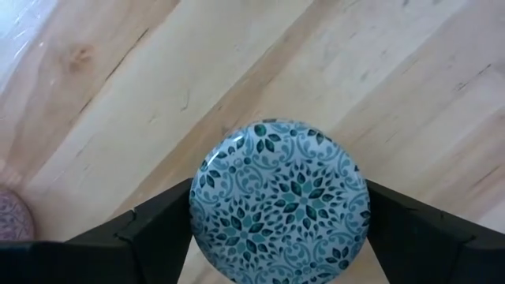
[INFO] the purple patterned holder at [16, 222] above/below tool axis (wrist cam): down 2.5 cm
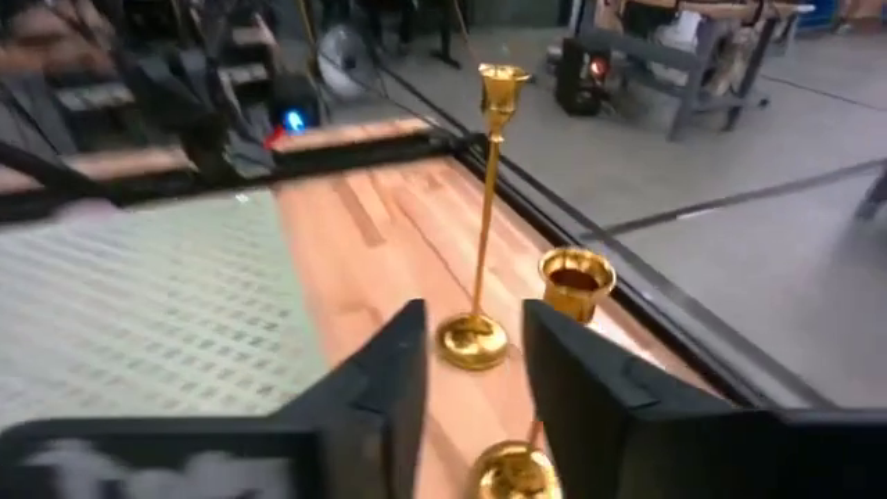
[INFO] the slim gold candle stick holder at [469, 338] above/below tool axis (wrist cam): down 16.2 cm
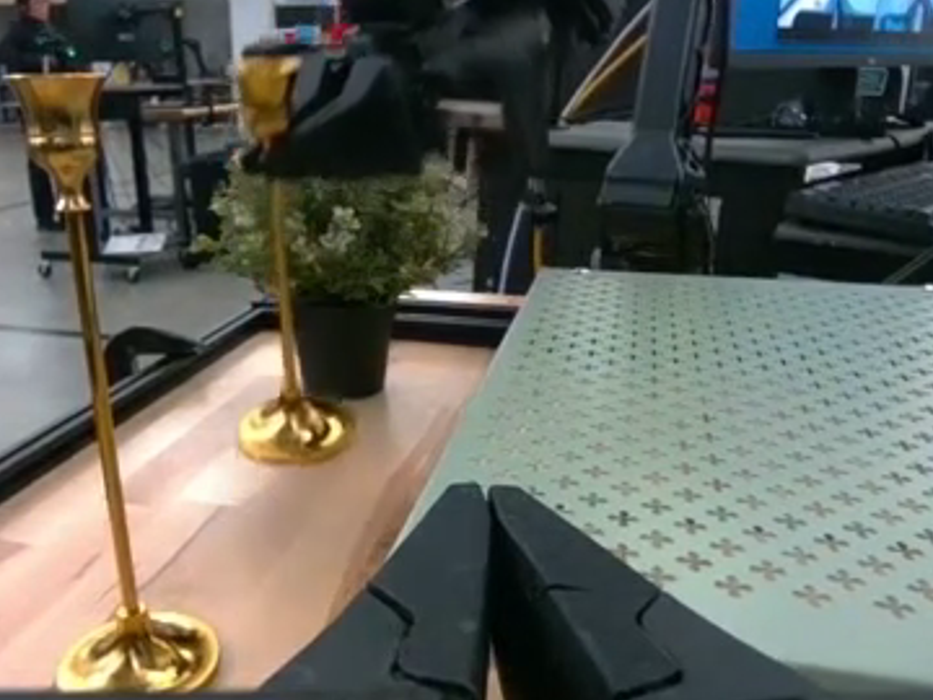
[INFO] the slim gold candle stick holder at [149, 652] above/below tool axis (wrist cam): down 18.3 cm
